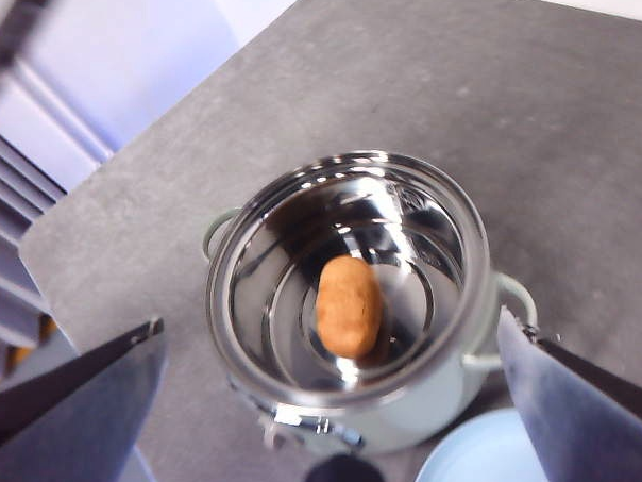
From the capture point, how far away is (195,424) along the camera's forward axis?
0.505 meters

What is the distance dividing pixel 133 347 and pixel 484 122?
576mm

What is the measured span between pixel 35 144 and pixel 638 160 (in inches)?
54.25

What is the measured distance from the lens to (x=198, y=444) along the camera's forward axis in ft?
1.613

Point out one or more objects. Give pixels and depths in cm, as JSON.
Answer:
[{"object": "orange-brown potato", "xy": [349, 305], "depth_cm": 39.8}, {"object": "steamer", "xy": [217, 294], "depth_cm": 41.4}]

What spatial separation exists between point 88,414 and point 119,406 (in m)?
0.011

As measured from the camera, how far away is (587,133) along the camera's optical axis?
54.1cm

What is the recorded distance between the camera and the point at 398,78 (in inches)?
27.57

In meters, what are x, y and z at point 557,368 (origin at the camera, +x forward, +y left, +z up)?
(0.102, -0.051, -0.027)

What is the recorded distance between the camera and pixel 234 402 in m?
0.504

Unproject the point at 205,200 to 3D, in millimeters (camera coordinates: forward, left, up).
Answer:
(685, 163, 57)

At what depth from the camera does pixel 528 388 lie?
0.372ft

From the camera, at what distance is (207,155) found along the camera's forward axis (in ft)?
2.427

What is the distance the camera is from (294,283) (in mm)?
488

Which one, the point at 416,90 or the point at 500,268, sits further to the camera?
the point at 416,90

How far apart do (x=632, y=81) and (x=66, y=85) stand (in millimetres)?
1267

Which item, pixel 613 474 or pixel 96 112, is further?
pixel 96 112

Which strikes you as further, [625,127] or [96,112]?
[96,112]
